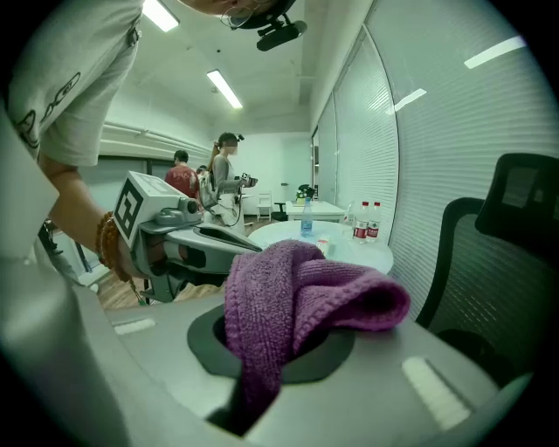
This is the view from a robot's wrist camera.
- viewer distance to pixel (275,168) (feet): 10.8
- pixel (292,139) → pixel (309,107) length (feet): 3.2
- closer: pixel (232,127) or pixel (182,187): pixel (182,187)
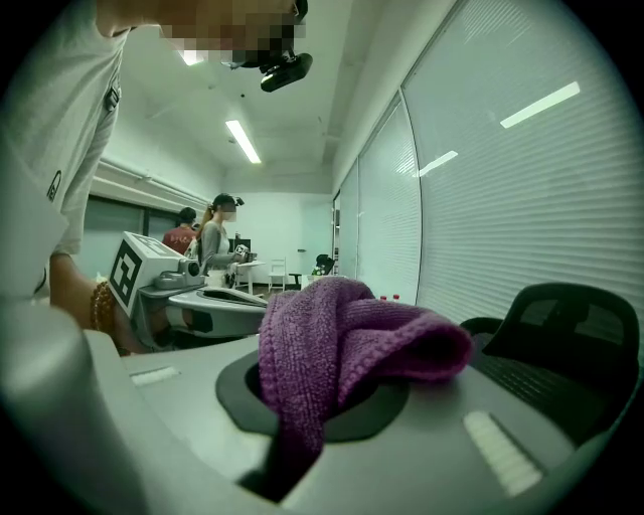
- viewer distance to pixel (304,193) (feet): 11.3
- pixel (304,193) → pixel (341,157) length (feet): 4.1
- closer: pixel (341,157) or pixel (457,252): pixel (457,252)
